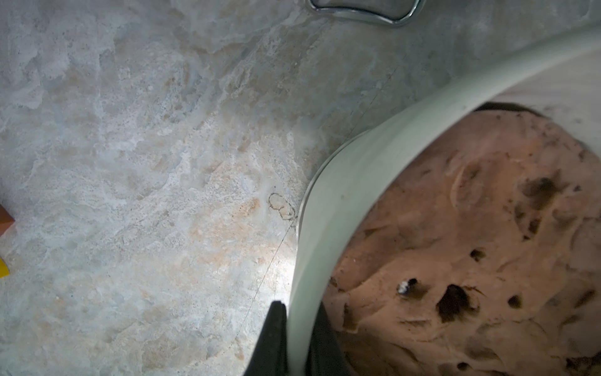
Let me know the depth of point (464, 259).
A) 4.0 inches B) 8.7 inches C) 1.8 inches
A) 4.0 inches
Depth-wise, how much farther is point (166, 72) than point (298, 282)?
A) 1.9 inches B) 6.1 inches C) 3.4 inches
B) 6.1 inches
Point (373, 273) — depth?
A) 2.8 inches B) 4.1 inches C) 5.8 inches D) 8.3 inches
B) 4.1 inches
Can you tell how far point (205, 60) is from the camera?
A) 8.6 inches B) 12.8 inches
A) 8.6 inches
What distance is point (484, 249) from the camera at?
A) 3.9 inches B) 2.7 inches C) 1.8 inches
A) 3.9 inches
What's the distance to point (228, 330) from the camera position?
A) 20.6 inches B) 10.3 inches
B) 10.3 inches
